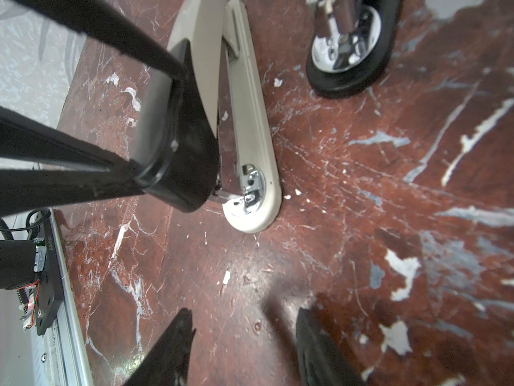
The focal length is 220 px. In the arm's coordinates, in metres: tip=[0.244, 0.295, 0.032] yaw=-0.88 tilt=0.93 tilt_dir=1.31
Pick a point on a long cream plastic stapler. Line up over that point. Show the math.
Long cream plastic stapler: at (252, 100)
Where the gripper would land: (266, 307)
Error right in the image ≈ 0.002 m
Error up in the image ≈ 0.107 m
Image right, in the arm's axes = (cos(yaw), sin(yaw)) = (cos(-0.88), sin(-0.88)) = (0.637, -0.771)
Image up, in the arm's axes = (-sin(yaw), cos(yaw)) = (0.771, 0.637)
Move = error right × image right + error up × image up = 0.002 × (0.637, -0.771) + 0.107 × (0.771, 0.637) = (0.084, 0.067) m
New position = tip + move = (0.244, 0.295) + (0.084, 0.067) = (0.328, 0.362) m
Length of the move = √(0.084² + 0.067²) = 0.107 m
Lined up before the move (within 0.02 m)? 0.107 ≥ 0.02, so no
